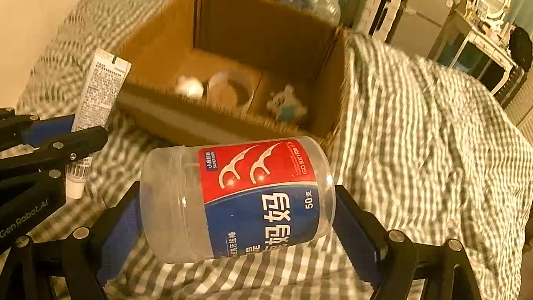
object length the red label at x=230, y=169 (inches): 1.9
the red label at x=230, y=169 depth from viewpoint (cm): 9.6
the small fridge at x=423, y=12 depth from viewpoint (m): 1.302
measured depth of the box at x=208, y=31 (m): 0.441
